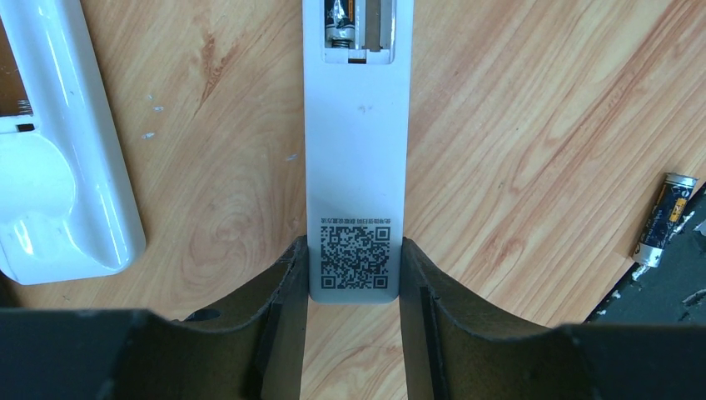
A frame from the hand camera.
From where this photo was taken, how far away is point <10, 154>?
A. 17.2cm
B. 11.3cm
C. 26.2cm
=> B.
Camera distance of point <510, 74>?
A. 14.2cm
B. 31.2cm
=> A.
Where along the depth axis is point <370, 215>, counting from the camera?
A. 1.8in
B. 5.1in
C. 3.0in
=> B.
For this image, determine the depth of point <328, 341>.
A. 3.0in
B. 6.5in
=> B.
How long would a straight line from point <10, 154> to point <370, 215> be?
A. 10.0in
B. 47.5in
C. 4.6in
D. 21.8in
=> C.
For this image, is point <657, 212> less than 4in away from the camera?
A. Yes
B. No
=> B.
